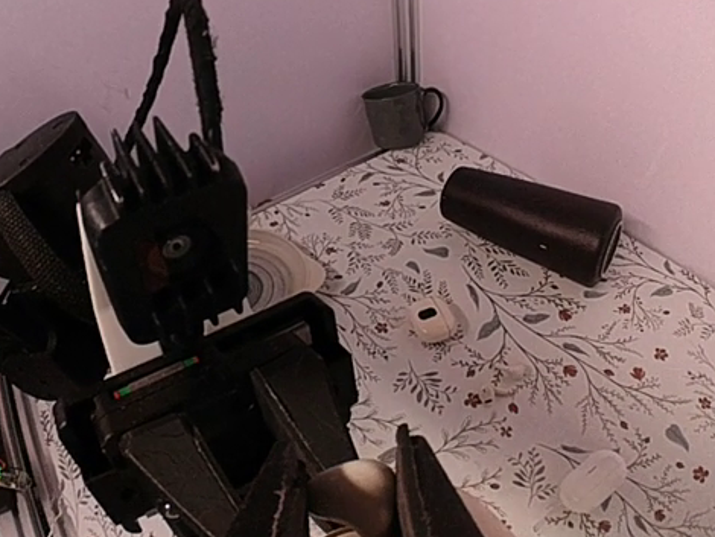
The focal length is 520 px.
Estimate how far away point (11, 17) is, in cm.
47.1
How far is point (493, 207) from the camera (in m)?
0.581
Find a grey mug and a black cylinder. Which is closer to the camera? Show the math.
Grey mug: pixel (394, 104), depth ≈ 78.1 cm
Black cylinder: pixel (563, 230), depth ≈ 52.1 cm
Compare the depths: 52.1 < 78.1
Answer: black cylinder
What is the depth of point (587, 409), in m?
0.424
